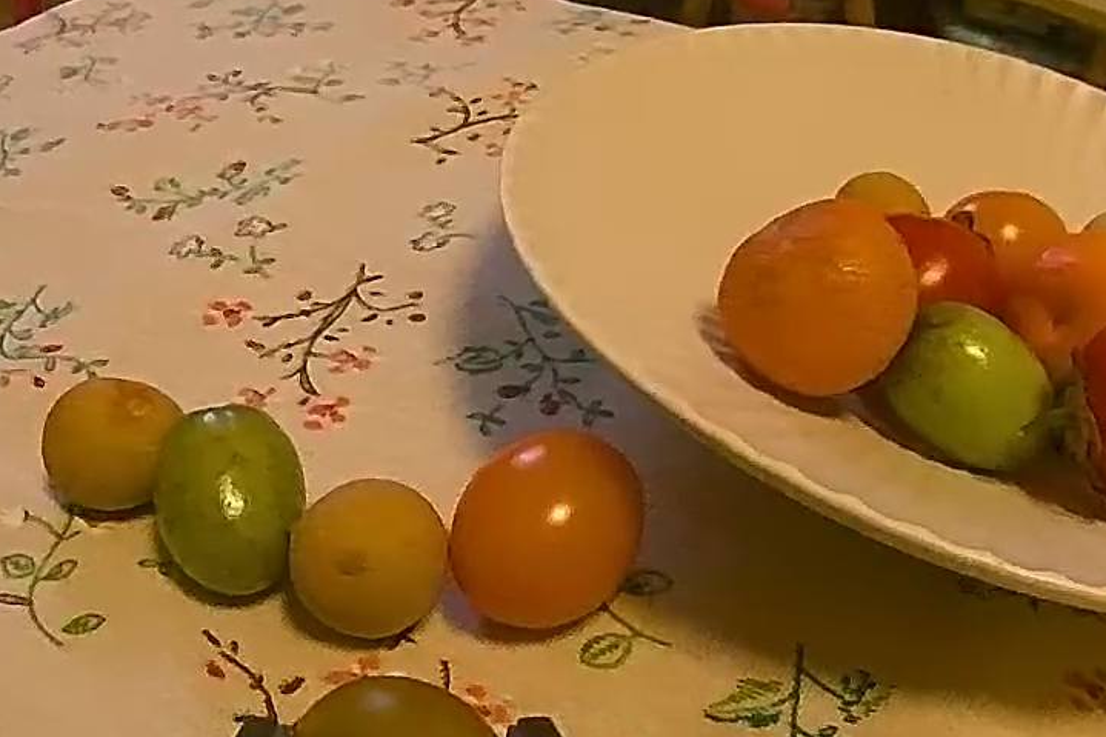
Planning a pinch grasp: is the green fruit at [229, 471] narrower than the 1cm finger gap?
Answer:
No.
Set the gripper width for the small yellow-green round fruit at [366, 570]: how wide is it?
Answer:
Approx. 2.5cm.
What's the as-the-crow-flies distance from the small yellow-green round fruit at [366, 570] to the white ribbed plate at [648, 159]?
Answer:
Approx. 12.6cm.
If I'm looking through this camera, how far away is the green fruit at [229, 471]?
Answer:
Approx. 19.1cm.
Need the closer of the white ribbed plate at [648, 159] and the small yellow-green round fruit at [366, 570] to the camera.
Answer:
The small yellow-green round fruit.
